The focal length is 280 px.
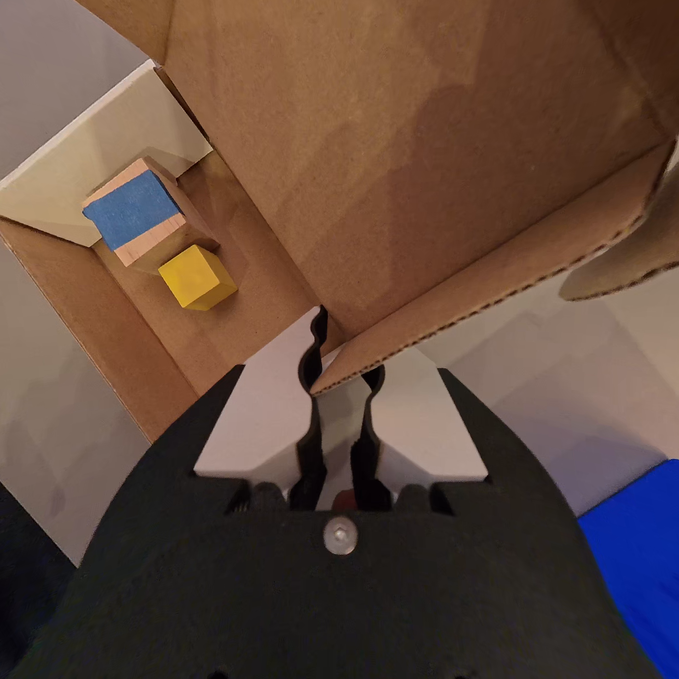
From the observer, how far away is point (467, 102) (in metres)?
0.07

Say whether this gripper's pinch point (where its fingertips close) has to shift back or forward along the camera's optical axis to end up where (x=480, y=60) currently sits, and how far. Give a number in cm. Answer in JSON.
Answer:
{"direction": "back", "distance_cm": 8.6}

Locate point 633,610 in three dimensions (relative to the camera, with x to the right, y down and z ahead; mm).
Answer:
(125, 116, 122)

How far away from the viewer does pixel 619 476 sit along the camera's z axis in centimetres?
17.4

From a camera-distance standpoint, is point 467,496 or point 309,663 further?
point 467,496

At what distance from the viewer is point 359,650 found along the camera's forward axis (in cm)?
3.8

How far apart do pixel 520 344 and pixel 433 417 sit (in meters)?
0.13

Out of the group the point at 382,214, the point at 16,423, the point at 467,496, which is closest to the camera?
the point at 467,496

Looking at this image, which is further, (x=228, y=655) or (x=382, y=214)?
(x=382, y=214)

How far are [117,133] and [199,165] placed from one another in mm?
46

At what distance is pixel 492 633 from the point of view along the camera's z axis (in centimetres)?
4.0

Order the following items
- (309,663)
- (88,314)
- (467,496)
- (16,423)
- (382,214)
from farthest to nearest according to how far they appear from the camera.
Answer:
(16,423)
(88,314)
(382,214)
(467,496)
(309,663)

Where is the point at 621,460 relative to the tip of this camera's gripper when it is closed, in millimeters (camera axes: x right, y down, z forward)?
(171, 89, 21)

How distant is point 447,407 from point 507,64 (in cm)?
8.3

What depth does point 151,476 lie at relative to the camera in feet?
0.20

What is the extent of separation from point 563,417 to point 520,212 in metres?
0.16

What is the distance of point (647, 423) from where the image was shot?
0.561 feet

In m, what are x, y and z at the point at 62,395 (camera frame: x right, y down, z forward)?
(-0.186, 0.038, 0.191)

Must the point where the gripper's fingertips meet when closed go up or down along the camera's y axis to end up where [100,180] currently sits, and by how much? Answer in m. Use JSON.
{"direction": "up", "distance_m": 0.068}

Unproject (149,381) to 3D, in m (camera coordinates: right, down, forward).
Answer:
(-0.105, 0.023, 0.157)

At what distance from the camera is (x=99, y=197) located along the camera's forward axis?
0.461 feet

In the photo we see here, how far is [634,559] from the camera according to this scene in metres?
0.14

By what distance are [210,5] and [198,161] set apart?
0.09 meters

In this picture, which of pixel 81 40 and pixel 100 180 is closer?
pixel 100 180

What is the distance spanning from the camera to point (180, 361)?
0.606 ft

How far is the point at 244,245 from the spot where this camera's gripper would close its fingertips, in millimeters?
79

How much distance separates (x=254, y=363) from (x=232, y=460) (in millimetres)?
36
